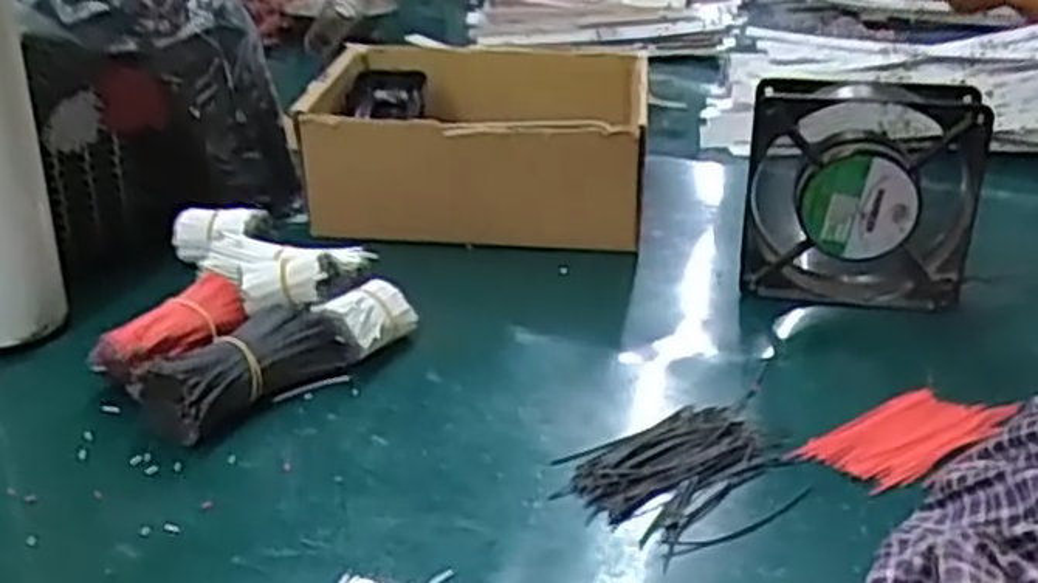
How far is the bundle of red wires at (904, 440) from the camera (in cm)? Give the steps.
Endpoints: (791, 456), (1018, 404)
True span ≈ 10.5 cm
Span in pixels = √((1018 - 791)² + (456 - 404)²) = 233 px
Focal length ≈ 1030 px
Distance = focal length × true span / span in pixels = 1030 × 10.5 / 233 = 46.4 cm
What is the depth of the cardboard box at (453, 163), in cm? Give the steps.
Endpoints: (296, 135), (643, 153)
True span ≈ 24.5 cm
Span in pixels = √((643 - 296)² + (153 - 135)²) = 347 px
Distance = focal length × true span / span in pixels = 1030 × 24.5 / 347 = 72.7 cm
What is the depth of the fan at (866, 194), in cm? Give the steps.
Endpoints: (746, 194), (980, 194)
True span ≈ 13.0 cm
Span in pixels = 980 - 746 = 234 px
Distance = focal length × true span / span in pixels = 1030 × 13.0 / 234 = 57.2 cm
